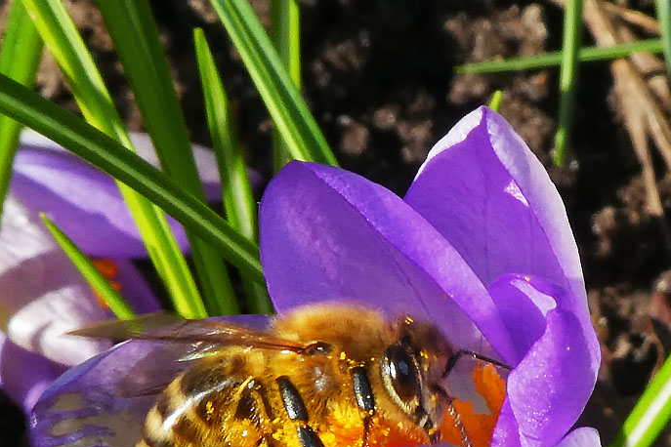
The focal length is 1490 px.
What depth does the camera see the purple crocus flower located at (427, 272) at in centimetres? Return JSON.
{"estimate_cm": 6}

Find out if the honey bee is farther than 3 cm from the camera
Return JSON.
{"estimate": true}

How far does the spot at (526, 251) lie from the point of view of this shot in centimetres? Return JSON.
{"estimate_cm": 7}

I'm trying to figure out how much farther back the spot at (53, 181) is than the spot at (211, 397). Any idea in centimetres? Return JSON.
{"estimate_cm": 2}

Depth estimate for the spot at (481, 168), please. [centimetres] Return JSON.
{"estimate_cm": 6}

